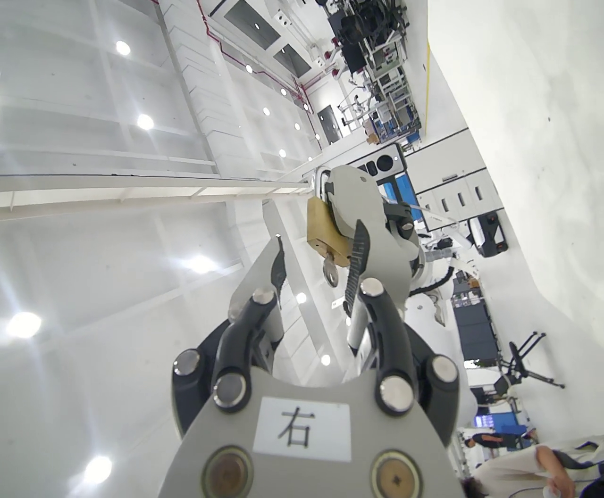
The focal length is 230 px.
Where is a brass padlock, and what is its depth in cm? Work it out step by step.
Position in the image: (325, 231)
Opposite edges: (309, 244), (336, 227)
Span in the image = √((336 − 309)² + (244 − 227)²) = 32 px
Physical span ≈ 2.5 cm
Distance from the camera = focal length × physical span ÷ span in the image = 230 × 2.5 ÷ 32 = 18.0 cm
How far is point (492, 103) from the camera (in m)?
0.35
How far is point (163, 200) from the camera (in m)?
2.85
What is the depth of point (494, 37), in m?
0.27
